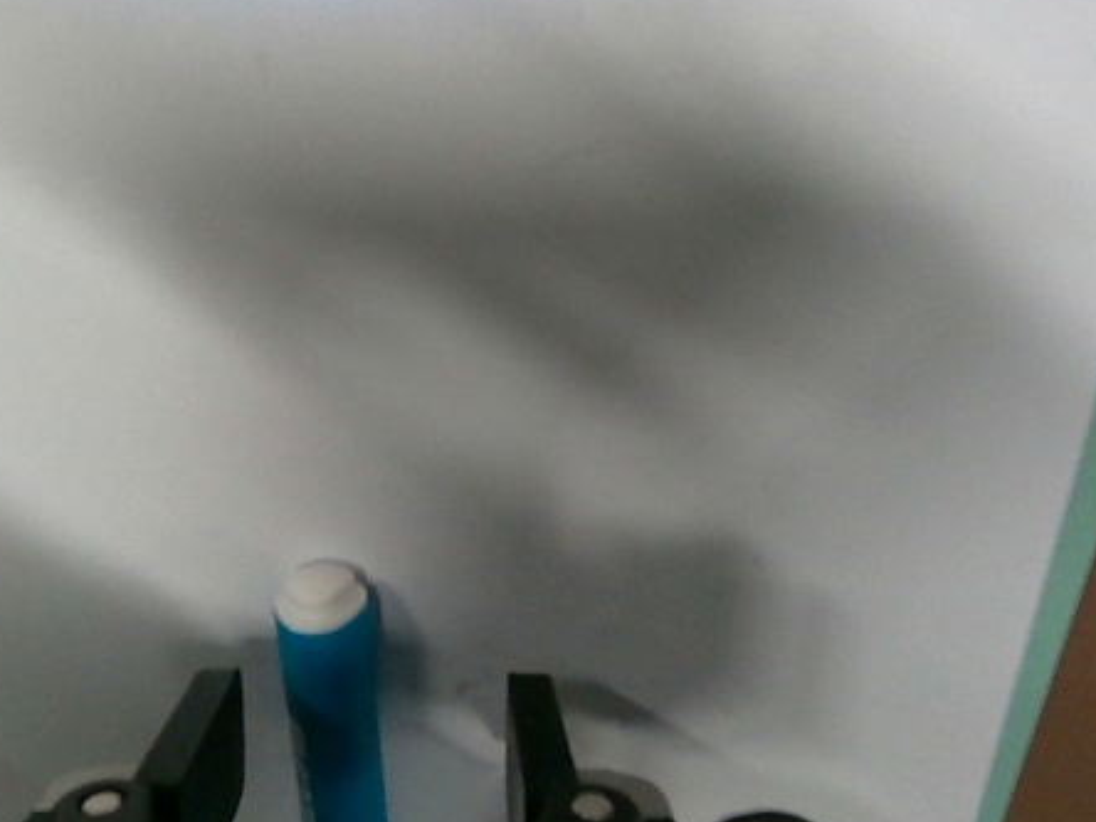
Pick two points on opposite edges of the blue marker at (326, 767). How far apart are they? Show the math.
Real size ≈ 1.5 cm
Endpoints: (296, 769), (382, 765)
Apparent size = √((382 - 296)² + (769 - 765)²) = 86 px
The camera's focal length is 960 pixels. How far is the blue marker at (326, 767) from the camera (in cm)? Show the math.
Distance from the camera = focal length · real size / apparent size = 960 · 1.5 / 86 = 16.7 cm
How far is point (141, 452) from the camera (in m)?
0.162
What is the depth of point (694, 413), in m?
0.147
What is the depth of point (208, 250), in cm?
14.9
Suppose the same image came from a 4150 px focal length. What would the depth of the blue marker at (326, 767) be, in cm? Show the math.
Distance from the camera = focal length · real size / apparent size = 4150 · 1.5 / 86 = 72.4 cm
